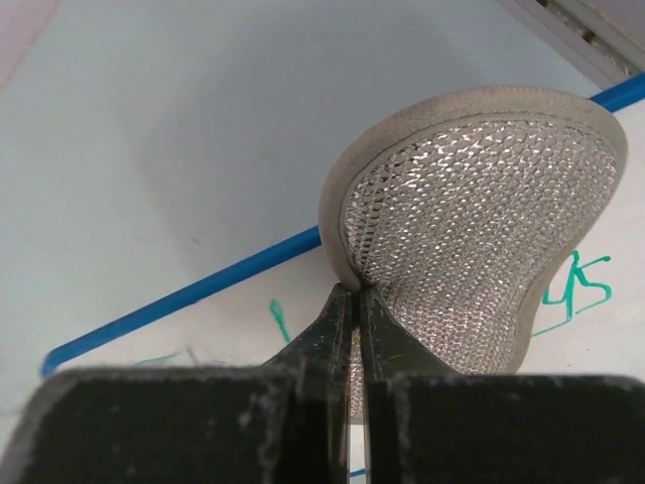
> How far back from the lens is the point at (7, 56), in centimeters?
42.8
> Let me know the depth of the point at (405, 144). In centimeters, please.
10.9
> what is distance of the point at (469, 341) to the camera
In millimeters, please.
157
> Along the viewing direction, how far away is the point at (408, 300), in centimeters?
14.4
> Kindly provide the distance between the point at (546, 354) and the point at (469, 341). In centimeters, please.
7.9
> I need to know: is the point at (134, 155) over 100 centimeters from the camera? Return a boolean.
False
